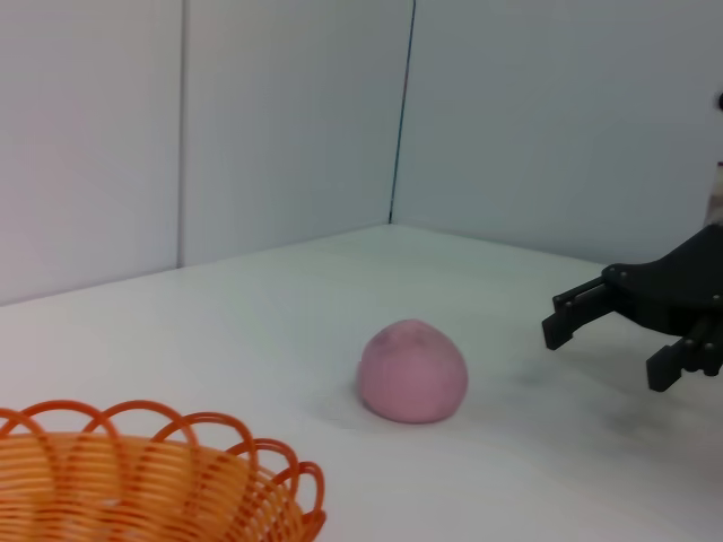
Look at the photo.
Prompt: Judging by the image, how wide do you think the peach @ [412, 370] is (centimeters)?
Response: 6.0 cm

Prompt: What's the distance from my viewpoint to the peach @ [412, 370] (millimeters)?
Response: 361 mm

